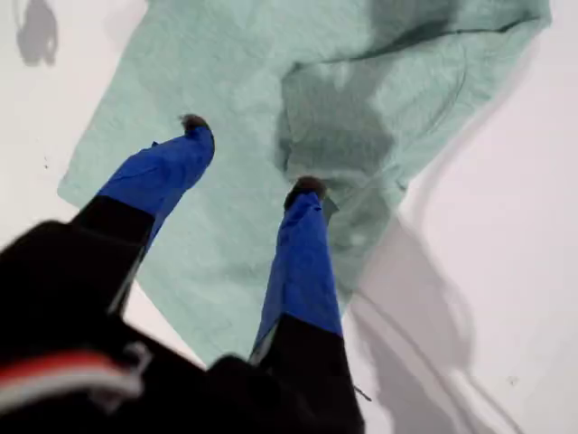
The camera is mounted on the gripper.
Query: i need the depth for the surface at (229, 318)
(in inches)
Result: Roughly 14.2 inches
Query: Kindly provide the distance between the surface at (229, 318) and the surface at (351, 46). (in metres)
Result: Roughly 0.224 metres
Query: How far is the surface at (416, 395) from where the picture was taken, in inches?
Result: Roughly 12.0 inches
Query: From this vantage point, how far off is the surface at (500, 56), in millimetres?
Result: Roughly 231 millimetres
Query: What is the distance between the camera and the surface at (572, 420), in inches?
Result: Roughly 10.4 inches
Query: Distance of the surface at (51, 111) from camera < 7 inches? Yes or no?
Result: No
